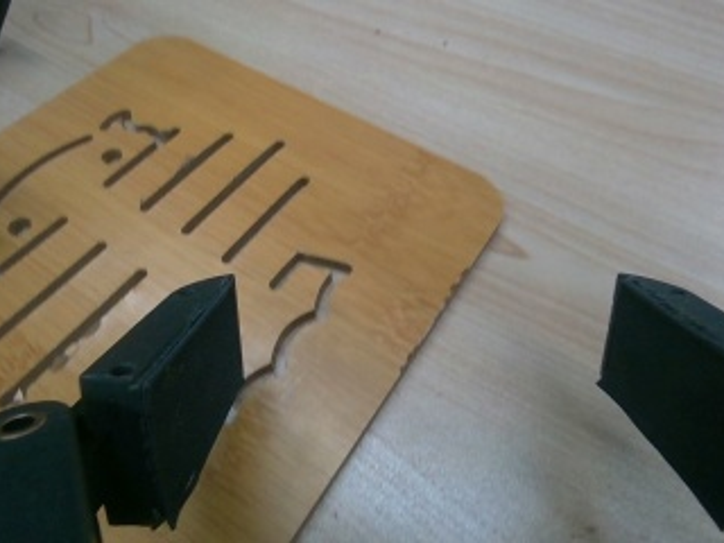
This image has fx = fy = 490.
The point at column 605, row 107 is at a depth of one hundred sixty-three millimetres.
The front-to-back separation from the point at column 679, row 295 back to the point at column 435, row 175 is sixty-five millimetres.
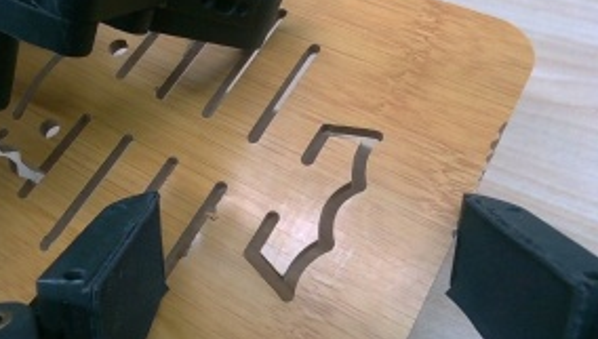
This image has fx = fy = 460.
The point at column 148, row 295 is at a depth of eighty millimetres.
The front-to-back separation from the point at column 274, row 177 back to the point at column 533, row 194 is seventy-four millimetres.
